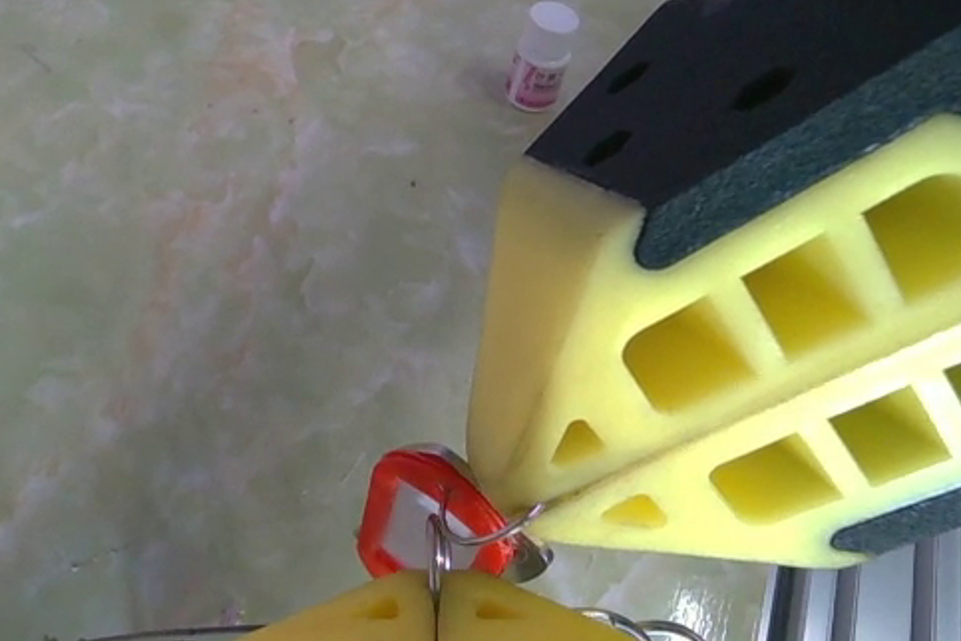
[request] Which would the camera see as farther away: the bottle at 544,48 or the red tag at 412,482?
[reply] the bottle
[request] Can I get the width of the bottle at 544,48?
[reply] roughly 2.6 cm
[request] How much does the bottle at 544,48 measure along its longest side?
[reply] roughly 5.7 cm
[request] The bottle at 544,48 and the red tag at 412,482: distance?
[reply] roughly 33.8 cm
